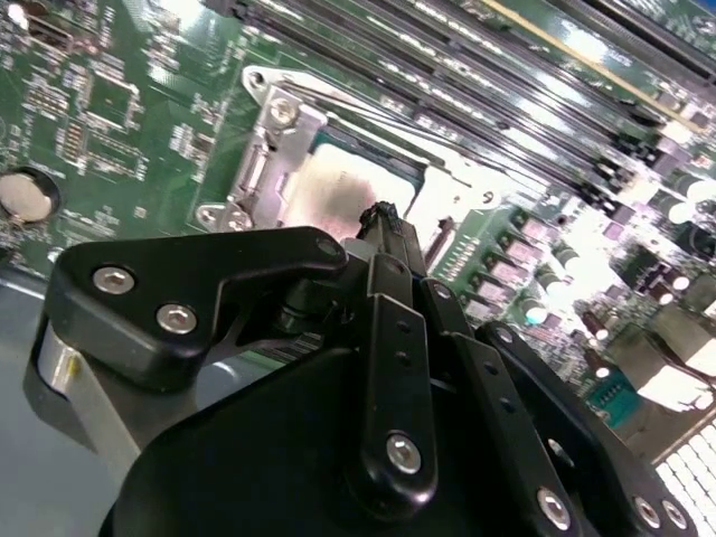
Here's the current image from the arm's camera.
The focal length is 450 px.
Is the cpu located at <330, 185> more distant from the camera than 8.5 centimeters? Yes
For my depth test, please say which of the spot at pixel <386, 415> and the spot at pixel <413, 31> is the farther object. The spot at pixel <413, 31>
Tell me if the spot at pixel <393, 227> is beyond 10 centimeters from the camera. Yes
